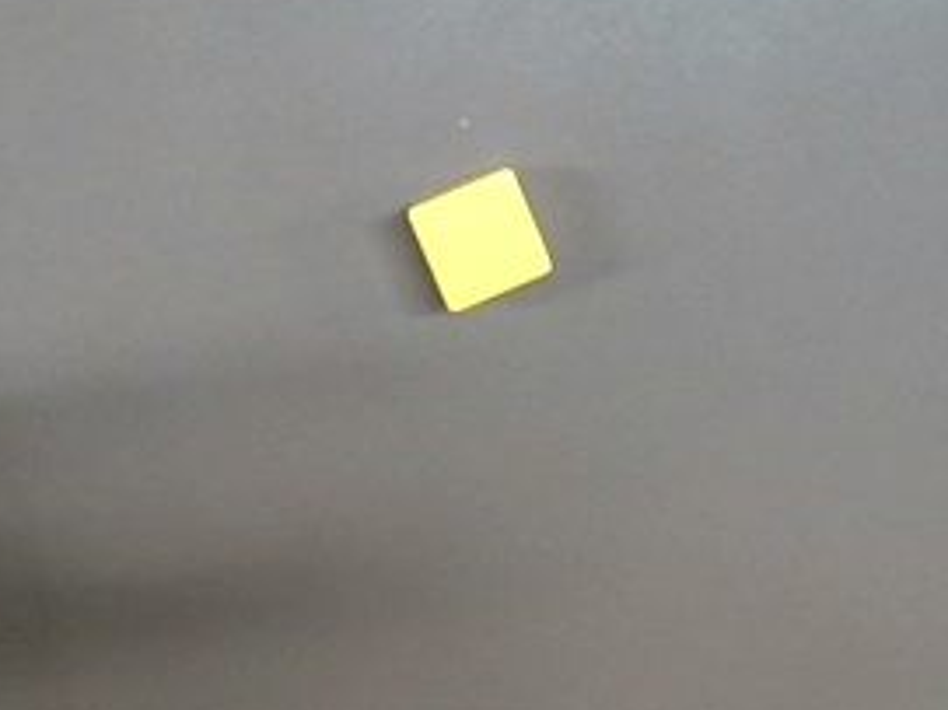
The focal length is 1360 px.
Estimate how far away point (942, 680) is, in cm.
68.4
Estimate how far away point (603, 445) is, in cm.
66.0
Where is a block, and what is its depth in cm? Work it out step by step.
Location: (480, 239)
Endpoints: (424, 264), (534, 218)
Span in the image = sqrt((534 - 424)**2 + (264 - 218)**2) = 119 px
Actual span ~ 5.3 cm
Depth = focal length * actual span / span in the image = 1360 * 5.3 / 119 = 60.6 cm
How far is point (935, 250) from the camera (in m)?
0.64
